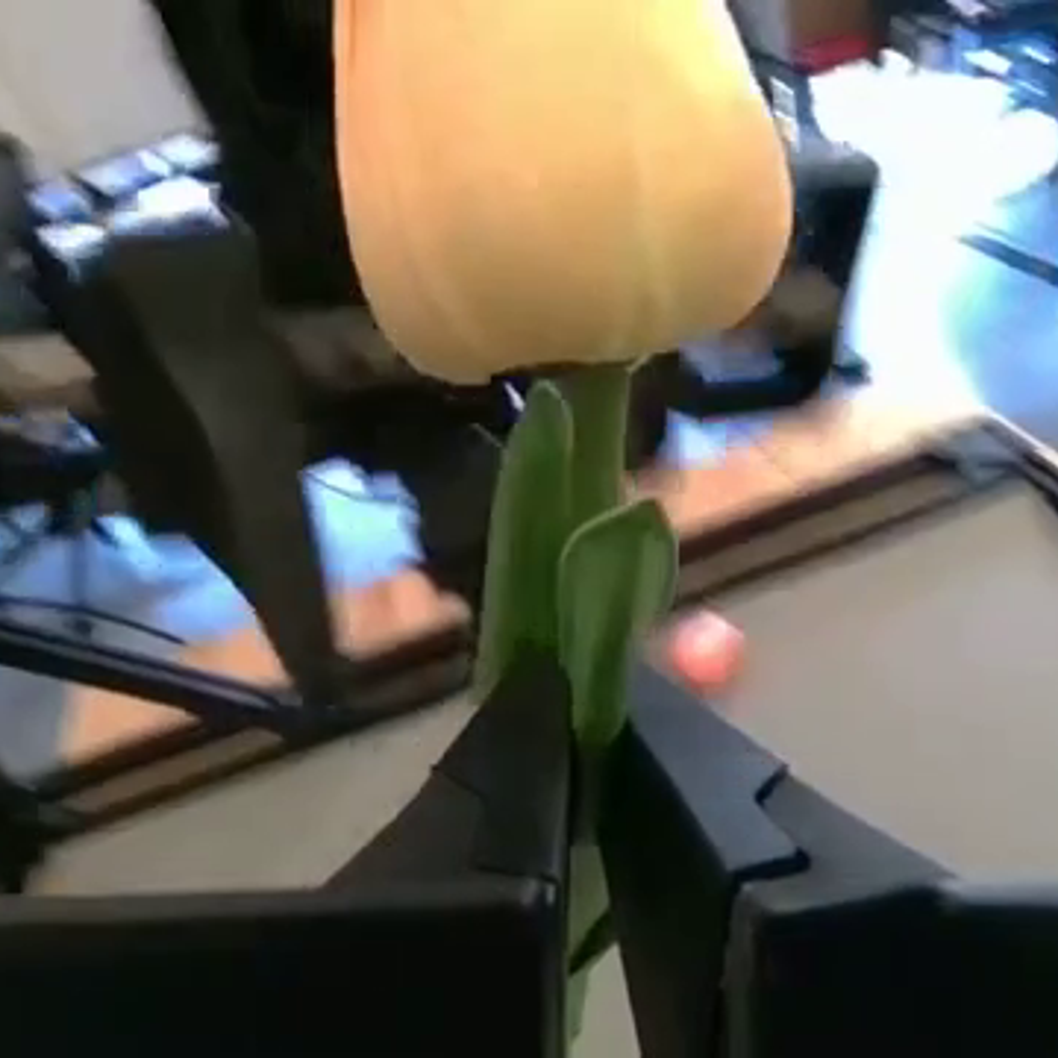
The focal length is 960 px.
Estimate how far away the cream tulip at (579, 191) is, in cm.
8.8
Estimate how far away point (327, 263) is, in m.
0.168
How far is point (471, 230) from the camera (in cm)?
8.2
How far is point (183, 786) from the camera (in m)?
0.638
